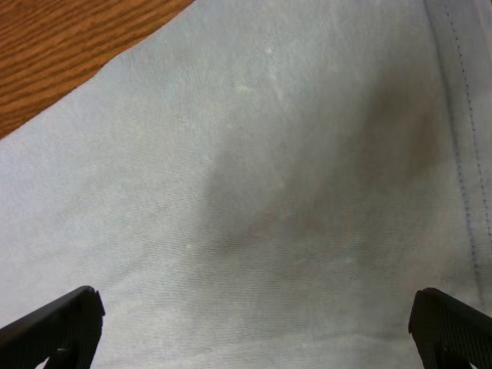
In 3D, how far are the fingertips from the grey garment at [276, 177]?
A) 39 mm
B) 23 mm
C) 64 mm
C)

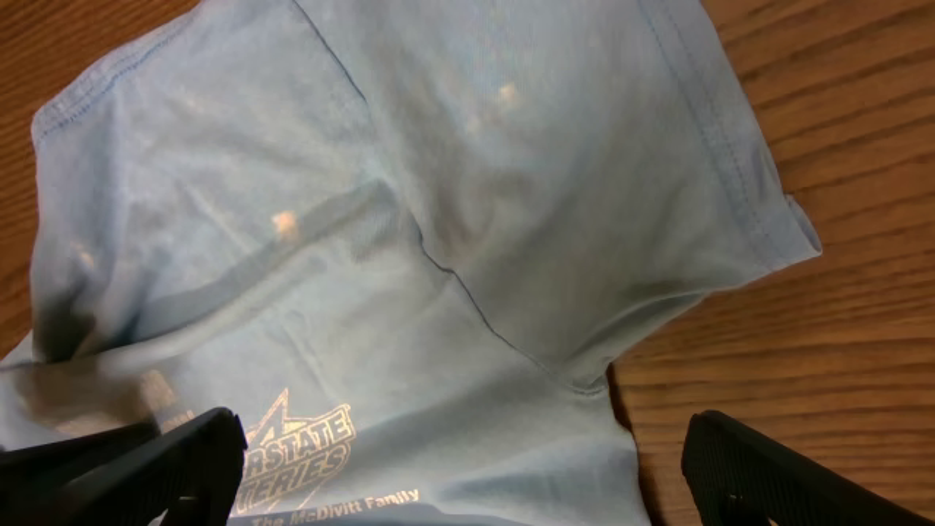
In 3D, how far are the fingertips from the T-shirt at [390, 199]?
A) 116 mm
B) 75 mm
A)

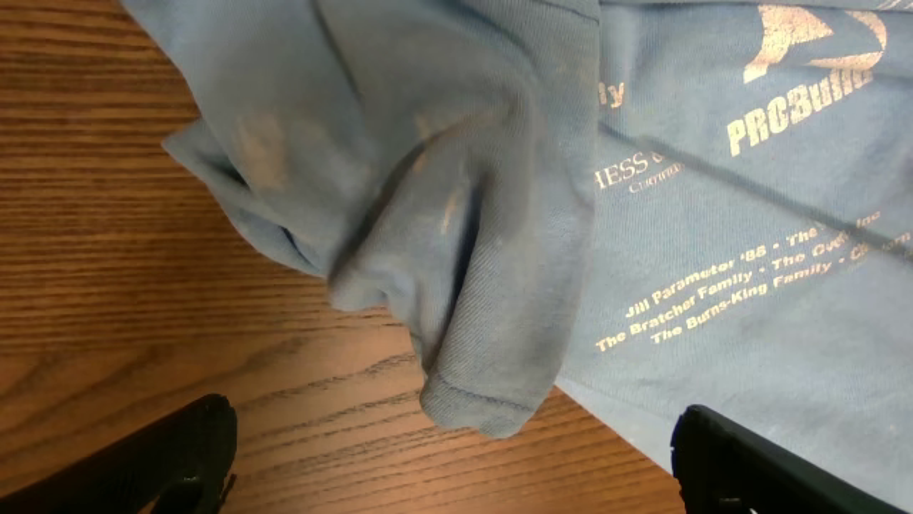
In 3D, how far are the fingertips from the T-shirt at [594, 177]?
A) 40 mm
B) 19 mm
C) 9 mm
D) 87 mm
D)

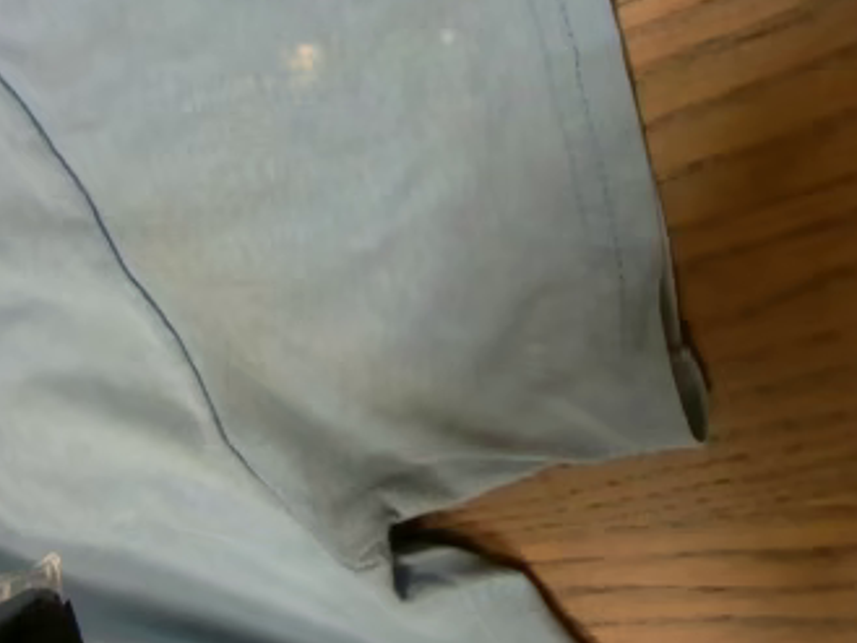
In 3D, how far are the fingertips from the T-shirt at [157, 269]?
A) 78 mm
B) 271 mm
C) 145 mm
C)

